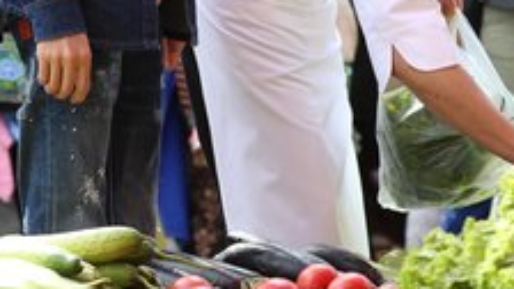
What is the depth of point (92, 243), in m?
3.714
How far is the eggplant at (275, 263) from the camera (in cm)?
412.1
